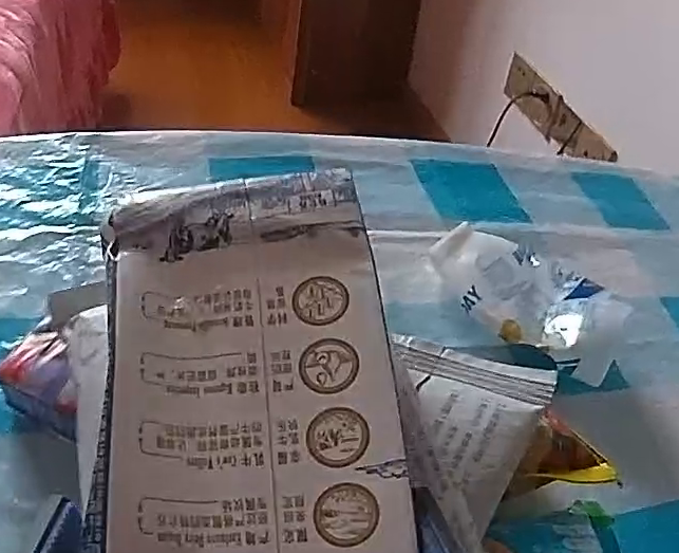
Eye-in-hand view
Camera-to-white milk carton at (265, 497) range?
10.2 cm
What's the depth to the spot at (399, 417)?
11.2 cm
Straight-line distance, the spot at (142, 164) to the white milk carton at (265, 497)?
25.4 cm
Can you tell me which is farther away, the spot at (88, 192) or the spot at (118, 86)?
the spot at (118, 86)
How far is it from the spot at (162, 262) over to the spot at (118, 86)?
162.8 cm
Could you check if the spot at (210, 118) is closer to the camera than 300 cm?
yes
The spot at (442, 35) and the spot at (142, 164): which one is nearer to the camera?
the spot at (142, 164)
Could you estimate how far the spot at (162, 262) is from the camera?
12.9 cm
